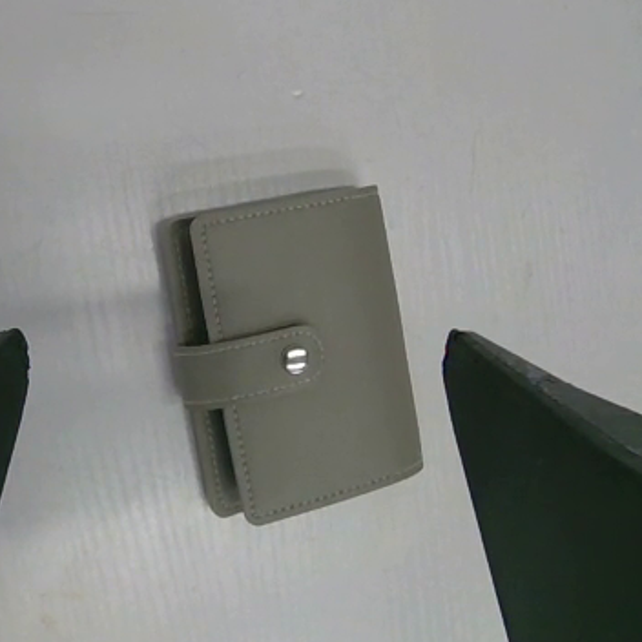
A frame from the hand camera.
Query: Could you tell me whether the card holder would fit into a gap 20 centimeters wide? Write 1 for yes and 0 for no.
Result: 1
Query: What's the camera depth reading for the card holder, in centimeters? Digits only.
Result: 23.3
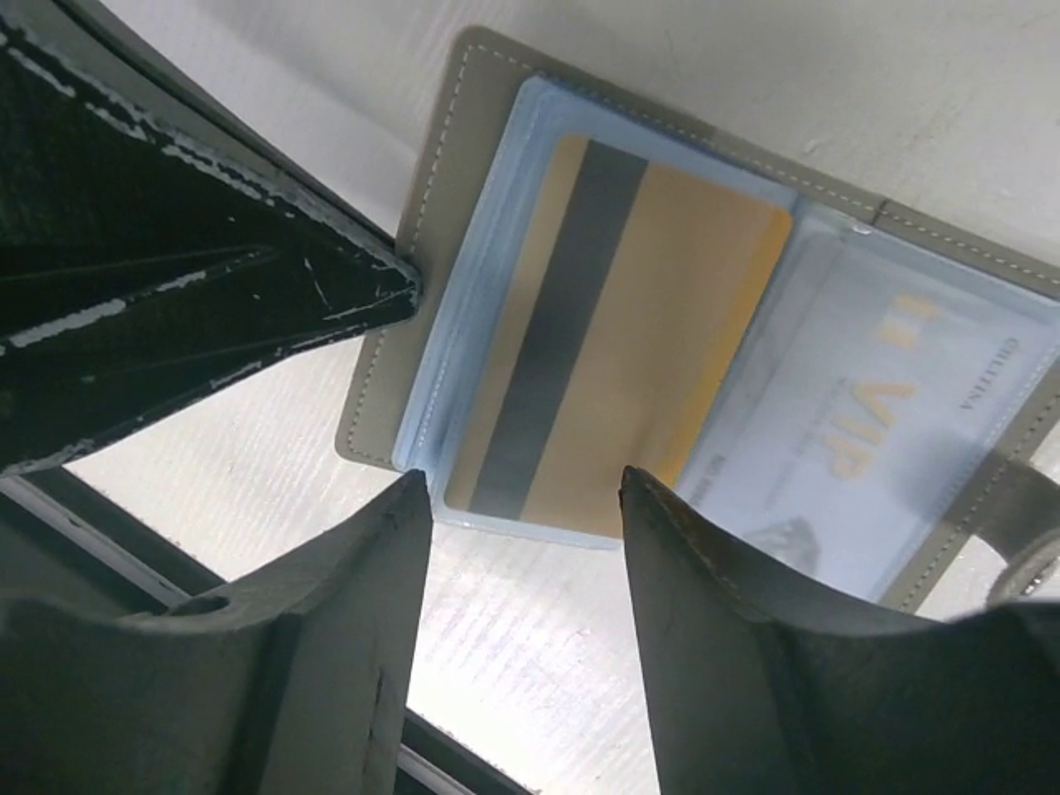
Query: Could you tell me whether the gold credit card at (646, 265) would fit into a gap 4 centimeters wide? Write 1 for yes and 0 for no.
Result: 0
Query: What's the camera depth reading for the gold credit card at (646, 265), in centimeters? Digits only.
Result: 13.8
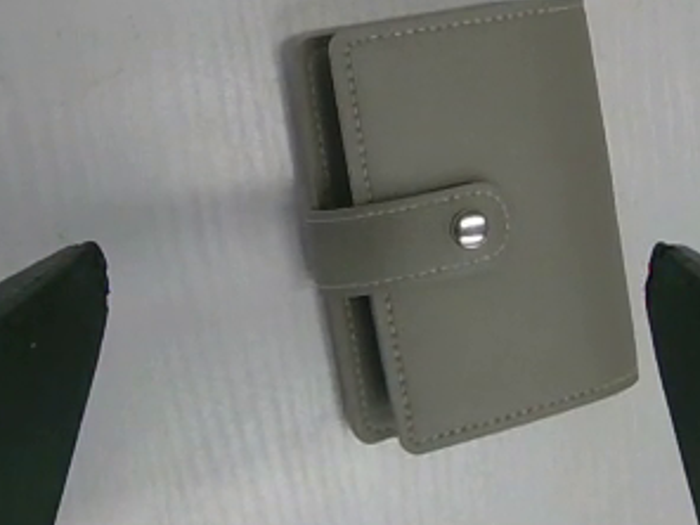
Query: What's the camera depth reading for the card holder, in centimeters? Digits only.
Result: 22.3
